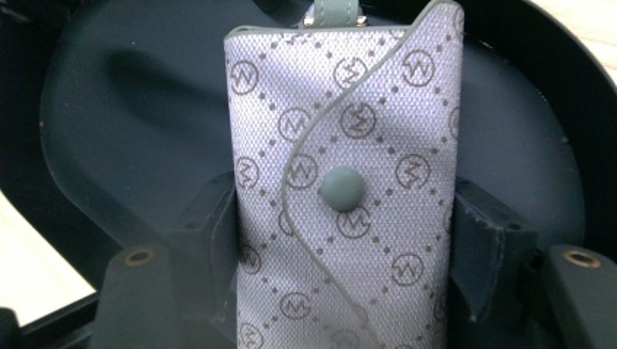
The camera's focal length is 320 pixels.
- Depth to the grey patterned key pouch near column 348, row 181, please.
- 0.075 m
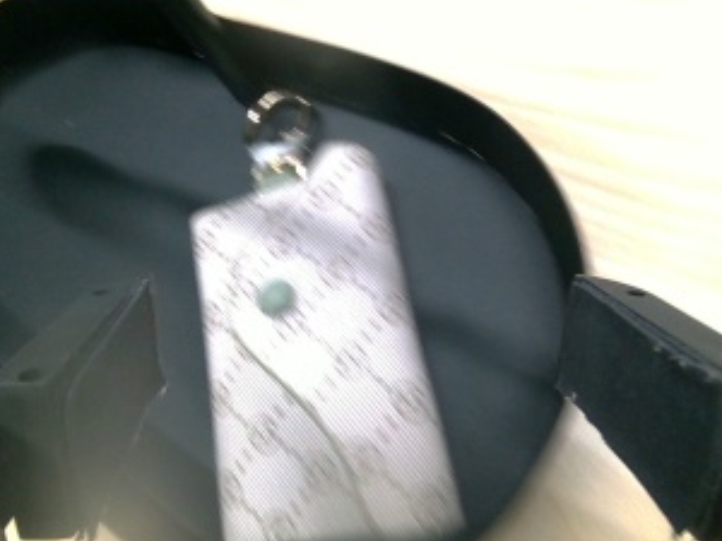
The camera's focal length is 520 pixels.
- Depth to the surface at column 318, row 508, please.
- 0.144 m
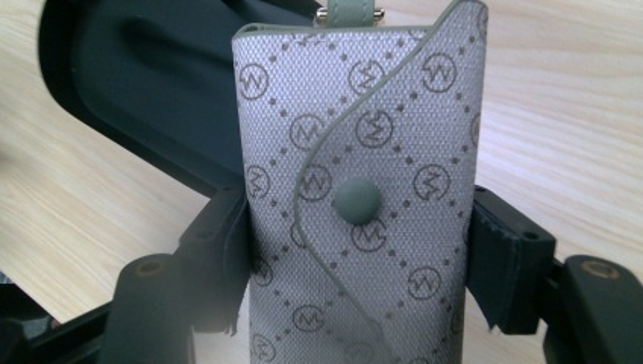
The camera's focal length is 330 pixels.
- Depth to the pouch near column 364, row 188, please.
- 0.074 m
